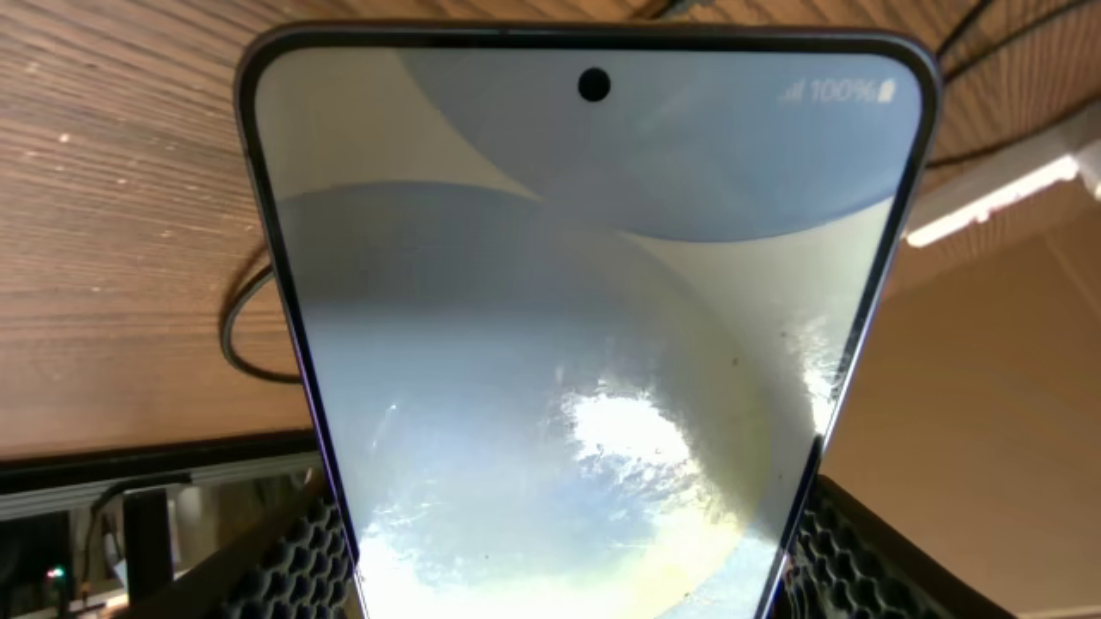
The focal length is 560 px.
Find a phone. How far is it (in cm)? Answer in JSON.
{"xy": [582, 207], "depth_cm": 6.6}
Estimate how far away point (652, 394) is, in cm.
7.9
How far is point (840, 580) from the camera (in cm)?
7.7
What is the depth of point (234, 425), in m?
0.385
